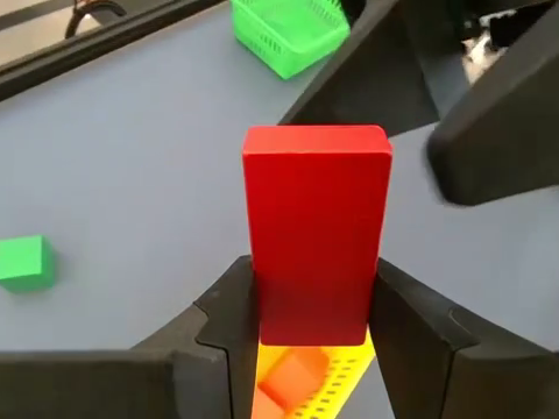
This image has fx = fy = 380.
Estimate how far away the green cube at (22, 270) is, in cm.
28.1
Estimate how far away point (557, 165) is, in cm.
5.8
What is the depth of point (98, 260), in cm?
31.1
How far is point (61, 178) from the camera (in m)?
0.337
